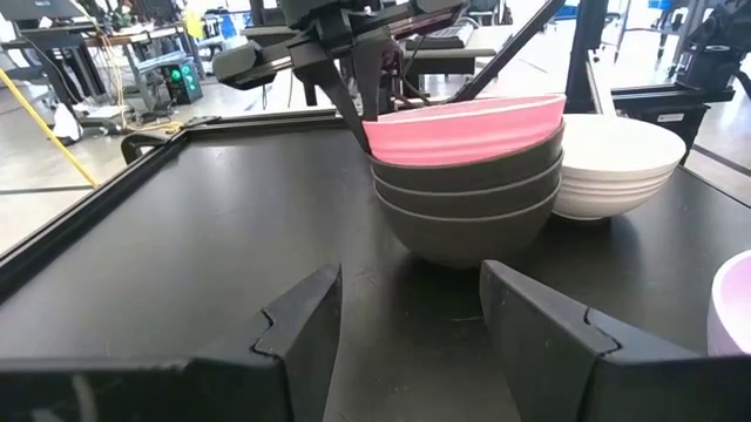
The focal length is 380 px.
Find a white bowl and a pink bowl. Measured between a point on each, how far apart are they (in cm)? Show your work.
White bowl: at (618, 148), depth ≈ 38.9 cm
Pink bowl: at (452, 134), depth ≈ 24.1 cm
Offset in the image plane ≈ 20.2 cm
Depth offset = 38.9 - 24.1 = 14.8 cm
Distance = sqrt(offset in the image plane^2 + depth offset^2) = sqrt(20.2^2 + 14.8^2) = 25.0 cm
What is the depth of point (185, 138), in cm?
70.8
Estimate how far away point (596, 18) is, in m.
0.628
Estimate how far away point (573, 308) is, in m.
0.074
